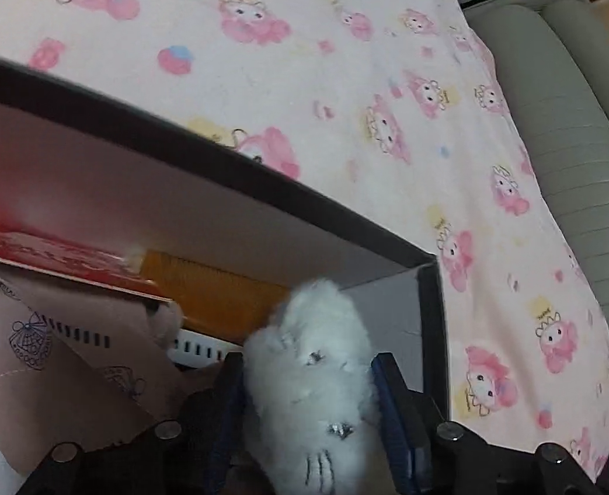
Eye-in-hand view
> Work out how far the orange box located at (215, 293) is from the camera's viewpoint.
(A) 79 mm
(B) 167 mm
(B)
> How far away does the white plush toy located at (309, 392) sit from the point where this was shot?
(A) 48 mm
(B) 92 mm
(B)
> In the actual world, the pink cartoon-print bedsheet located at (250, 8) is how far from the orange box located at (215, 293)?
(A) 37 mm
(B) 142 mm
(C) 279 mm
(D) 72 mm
(C)
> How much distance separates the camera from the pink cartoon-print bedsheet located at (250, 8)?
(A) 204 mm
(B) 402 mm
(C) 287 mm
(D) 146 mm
(C)
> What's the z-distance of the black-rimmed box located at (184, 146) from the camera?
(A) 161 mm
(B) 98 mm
(B)
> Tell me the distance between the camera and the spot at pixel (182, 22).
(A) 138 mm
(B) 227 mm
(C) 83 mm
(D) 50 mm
(B)
